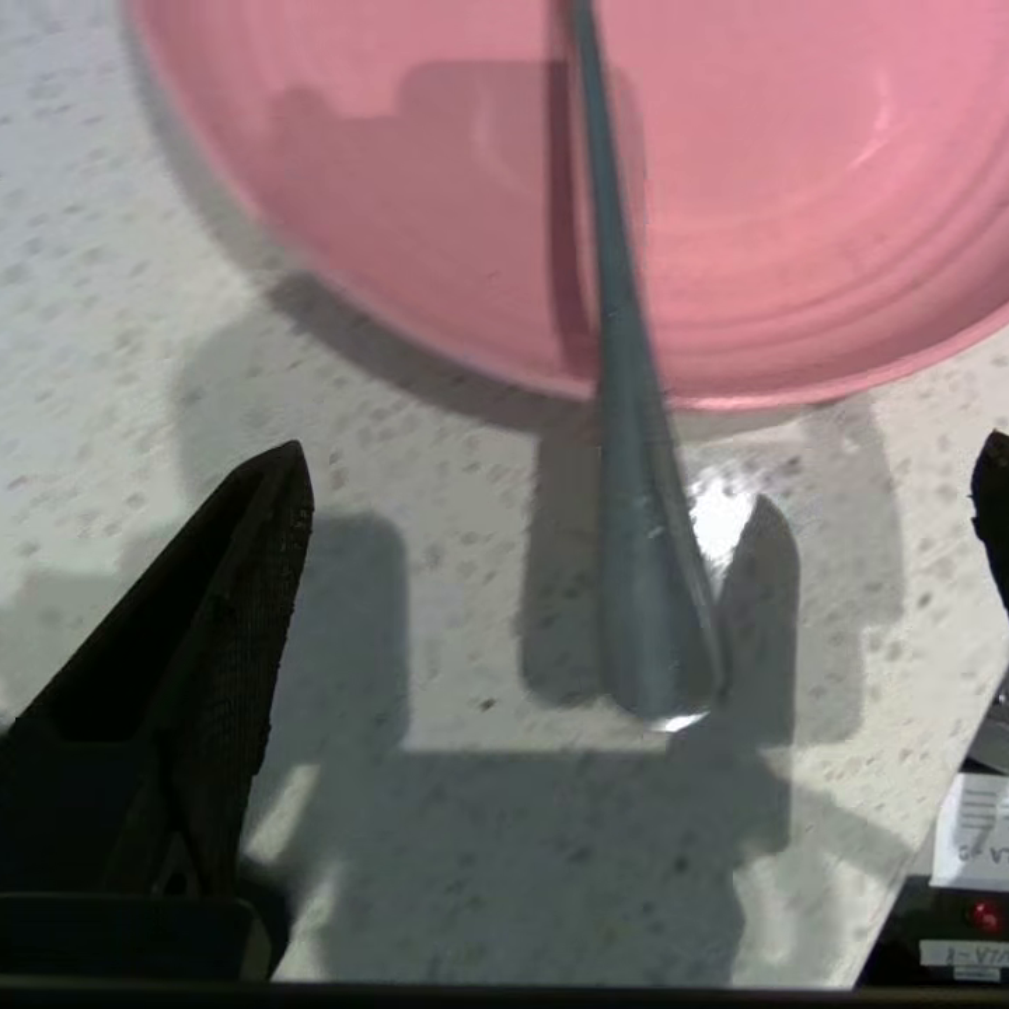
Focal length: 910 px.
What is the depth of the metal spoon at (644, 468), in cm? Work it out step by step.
Actual size ~ 12.0 cm
Opposite edges: (607, 96), (671, 731)
Apparent size = sqrt((671 - 607)**2 + (731 - 96)**2) = 638 px
Depth = focal length * actual size / apparent size = 910 * 12.0 / 638 = 17.1 cm
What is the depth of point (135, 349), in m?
0.17
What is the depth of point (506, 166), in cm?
17.2
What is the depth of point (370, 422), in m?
0.17
